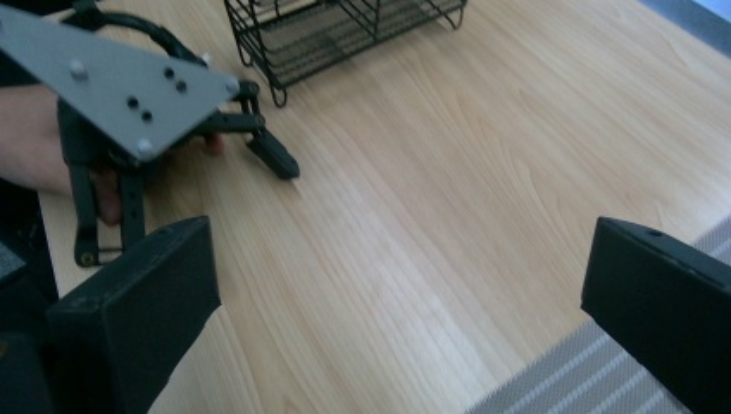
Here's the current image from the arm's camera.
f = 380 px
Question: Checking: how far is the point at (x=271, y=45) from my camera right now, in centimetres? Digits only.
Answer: 35.9

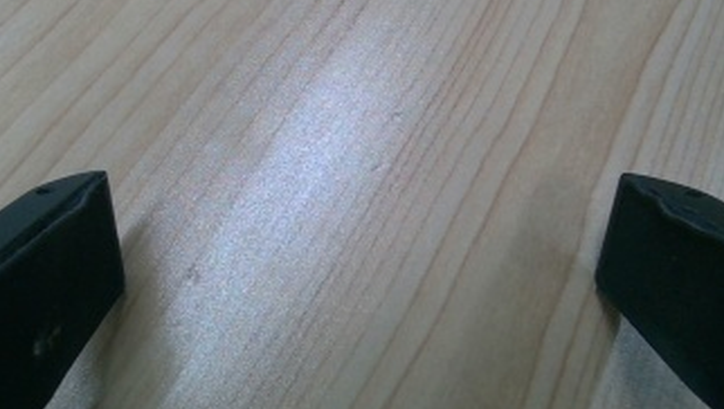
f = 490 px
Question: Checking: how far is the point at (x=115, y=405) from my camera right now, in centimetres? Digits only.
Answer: 8.5

